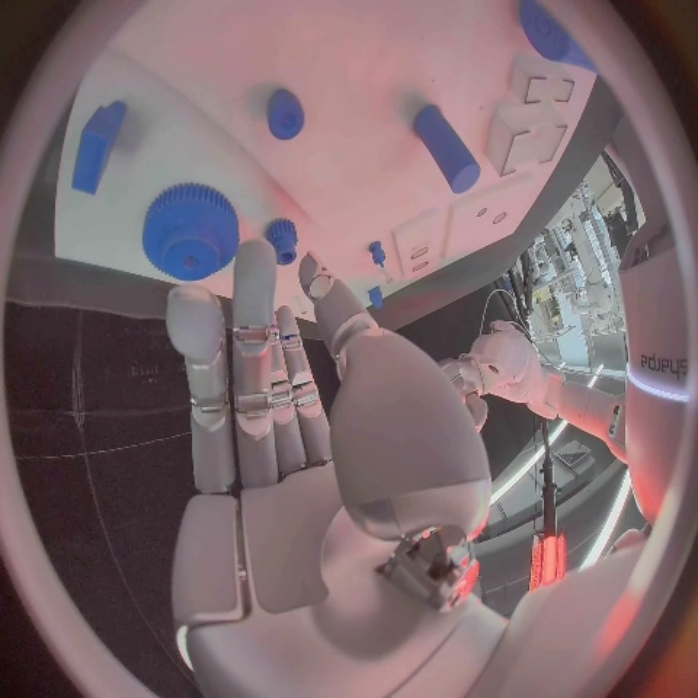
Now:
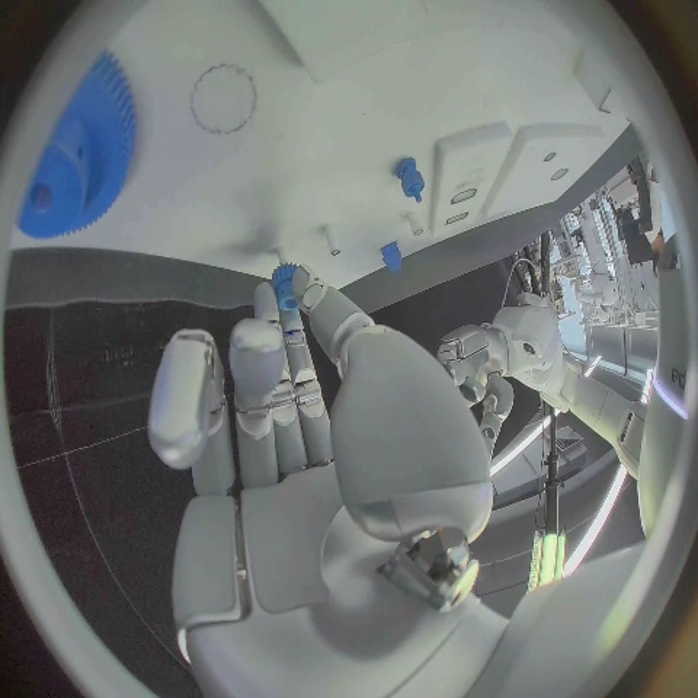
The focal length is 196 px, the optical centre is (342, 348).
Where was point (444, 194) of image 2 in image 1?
[404, 255]
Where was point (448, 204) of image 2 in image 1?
[409, 259]
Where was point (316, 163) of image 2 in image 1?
[322, 251]
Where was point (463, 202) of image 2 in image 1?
[420, 257]
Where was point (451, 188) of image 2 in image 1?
[408, 251]
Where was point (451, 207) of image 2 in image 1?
[412, 261]
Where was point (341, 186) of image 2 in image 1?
[336, 260]
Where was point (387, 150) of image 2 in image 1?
[361, 239]
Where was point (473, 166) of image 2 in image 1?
[420, 236]
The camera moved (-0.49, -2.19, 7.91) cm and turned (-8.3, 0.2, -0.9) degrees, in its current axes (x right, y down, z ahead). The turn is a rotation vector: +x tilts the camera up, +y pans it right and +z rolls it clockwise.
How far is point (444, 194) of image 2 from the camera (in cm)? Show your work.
Same point in image 1: (404, 255)
Lens distortion: too large to triangulate
Depth ≈ 12.1 cm
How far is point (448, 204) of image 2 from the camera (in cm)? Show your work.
Same point in image 1: (409, 259)
Lens distortion: too large to triangulate
Depth ≈ 13.5 cm
